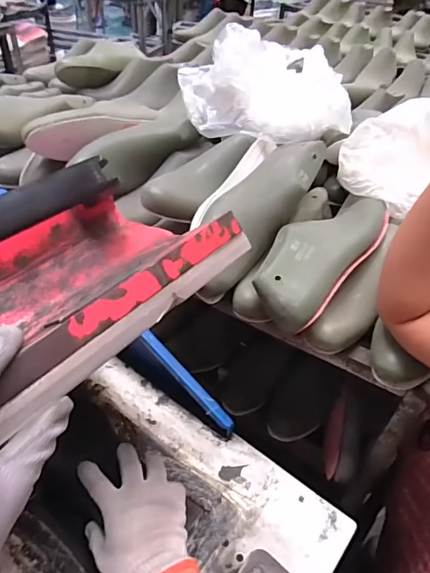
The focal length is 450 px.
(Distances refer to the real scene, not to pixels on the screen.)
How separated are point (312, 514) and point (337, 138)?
56.2 centimetres

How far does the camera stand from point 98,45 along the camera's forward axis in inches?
41.96

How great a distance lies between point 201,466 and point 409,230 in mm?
431

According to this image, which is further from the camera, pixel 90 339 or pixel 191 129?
pixel 191 129

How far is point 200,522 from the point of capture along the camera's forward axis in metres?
0.594

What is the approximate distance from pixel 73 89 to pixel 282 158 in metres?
0.630

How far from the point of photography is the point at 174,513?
0.522 m

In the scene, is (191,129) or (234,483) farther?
(191,129)

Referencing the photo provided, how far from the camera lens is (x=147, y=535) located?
1.618 ft

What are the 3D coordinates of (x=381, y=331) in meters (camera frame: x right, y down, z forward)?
(0.206, 0.056, 0.562)

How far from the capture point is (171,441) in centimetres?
68.1

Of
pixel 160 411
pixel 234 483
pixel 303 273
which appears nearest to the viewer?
pixel 303 273

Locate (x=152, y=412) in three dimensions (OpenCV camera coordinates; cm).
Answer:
(-10.0, 20.1, 71.6)

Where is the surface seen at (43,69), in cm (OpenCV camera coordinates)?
(-44.4, -55.9, 118.0)

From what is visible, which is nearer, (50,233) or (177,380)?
(50,233)

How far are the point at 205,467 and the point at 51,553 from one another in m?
0.226

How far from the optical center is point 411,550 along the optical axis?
684mm

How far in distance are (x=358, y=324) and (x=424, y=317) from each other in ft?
0.338

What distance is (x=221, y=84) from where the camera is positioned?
0.698 metres

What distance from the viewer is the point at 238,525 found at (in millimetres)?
596

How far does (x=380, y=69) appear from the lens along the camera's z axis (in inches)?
52.47

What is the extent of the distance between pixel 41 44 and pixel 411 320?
6.871 feet

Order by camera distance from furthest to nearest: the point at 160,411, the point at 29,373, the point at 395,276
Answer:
1. the point at 160,411
2. the point at 395,276
3. the point at 29,373
